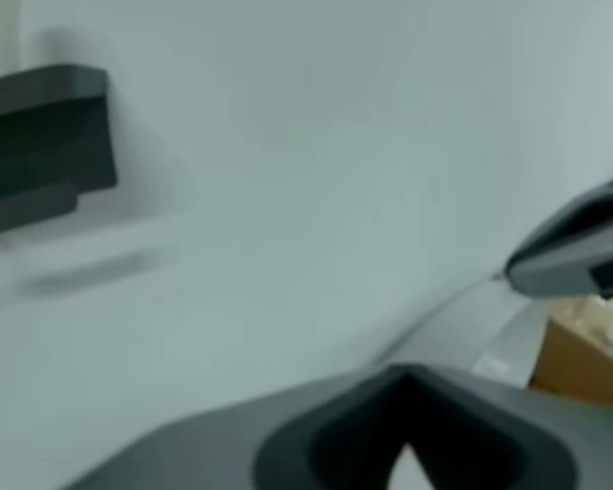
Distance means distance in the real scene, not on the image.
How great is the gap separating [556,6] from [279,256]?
29.06 inches

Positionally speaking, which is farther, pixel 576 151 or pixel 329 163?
pixel 576 151

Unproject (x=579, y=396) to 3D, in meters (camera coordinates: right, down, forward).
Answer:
(0.648, 0.413, 0.396)

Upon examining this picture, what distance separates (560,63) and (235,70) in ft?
2.33

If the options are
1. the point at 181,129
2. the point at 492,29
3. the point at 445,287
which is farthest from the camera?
the point at 445,287

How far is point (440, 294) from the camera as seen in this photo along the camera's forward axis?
1.792 feet

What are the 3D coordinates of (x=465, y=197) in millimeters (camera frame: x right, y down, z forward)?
(289, -90, 432)

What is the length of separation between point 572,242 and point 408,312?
44.5 centimetres

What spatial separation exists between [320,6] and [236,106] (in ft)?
0.41

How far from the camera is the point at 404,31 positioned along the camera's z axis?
24.8 centimetres

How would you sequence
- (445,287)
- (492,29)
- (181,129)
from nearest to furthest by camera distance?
(181,129)
(492,29)
(445,287)

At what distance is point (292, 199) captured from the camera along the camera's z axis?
0.31m

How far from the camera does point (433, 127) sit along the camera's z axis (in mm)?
331

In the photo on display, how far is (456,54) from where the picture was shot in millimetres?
282

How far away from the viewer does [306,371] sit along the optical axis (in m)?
0.46

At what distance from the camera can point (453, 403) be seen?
66 millimetres

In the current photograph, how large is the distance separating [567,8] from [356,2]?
1.956 ft

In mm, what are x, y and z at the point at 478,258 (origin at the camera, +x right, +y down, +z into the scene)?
(410, 37, 560)

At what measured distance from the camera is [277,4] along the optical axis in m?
0.20

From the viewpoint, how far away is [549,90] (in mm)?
393

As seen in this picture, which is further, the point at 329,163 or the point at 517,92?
the point at 517,92

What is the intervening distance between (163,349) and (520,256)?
0.38 metres

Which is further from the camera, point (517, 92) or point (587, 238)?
point (517, 92)
